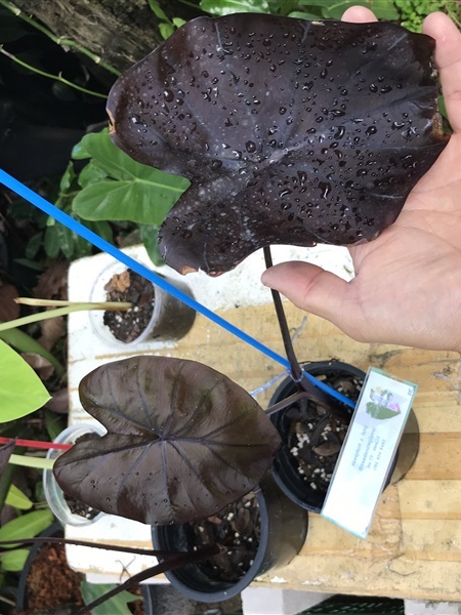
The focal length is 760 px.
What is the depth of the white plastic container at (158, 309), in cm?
60.5
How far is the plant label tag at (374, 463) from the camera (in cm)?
46.1
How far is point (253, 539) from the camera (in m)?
0.50
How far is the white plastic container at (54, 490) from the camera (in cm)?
60.8
